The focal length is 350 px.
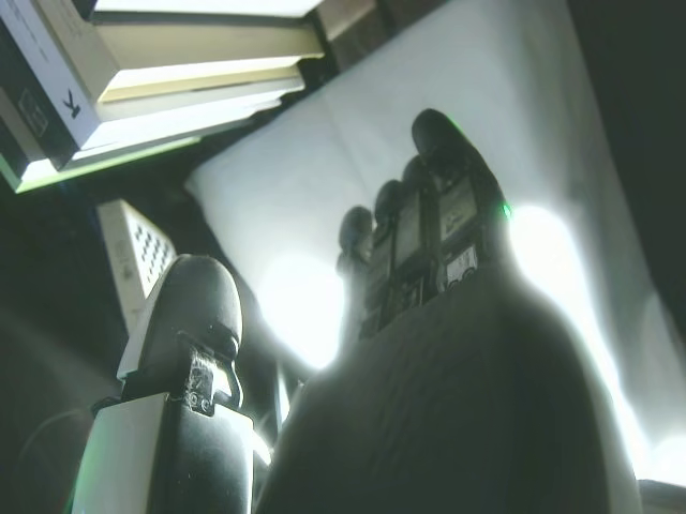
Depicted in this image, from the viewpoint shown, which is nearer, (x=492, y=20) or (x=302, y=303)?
(x=492, y=20)

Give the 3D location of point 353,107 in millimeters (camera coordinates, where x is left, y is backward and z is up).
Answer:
(14, -368, 173)

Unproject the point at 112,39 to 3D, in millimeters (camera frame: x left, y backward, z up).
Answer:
(113, -153, 104)

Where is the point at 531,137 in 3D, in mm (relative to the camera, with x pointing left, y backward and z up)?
(-141, -303, 117)

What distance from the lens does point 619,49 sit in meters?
0.33

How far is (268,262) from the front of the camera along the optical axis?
0.55 m

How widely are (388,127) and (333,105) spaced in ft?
0.23

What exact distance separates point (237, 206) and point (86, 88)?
1.188 ft

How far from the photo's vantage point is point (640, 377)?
0.48 m

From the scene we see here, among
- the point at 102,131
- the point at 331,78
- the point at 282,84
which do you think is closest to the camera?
the point at 102,131

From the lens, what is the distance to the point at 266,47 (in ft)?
0.73

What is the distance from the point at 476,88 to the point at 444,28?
0.180 feet

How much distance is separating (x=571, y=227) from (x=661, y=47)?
18.4 centimetres

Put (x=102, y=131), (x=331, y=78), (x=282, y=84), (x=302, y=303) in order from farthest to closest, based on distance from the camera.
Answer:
(x=302, y=303) > (x=331, y=78) > (x=282, y=84) > (x=102, y=131)

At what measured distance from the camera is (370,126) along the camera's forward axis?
369 millimetres

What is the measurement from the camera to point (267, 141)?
0.44 meters

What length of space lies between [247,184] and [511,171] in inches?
13.68

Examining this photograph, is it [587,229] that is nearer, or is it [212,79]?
[212,79]

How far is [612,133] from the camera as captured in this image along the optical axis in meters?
0.37

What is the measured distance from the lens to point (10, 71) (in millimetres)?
183

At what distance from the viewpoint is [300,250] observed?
1.648ft

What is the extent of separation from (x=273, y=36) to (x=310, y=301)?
378 mm
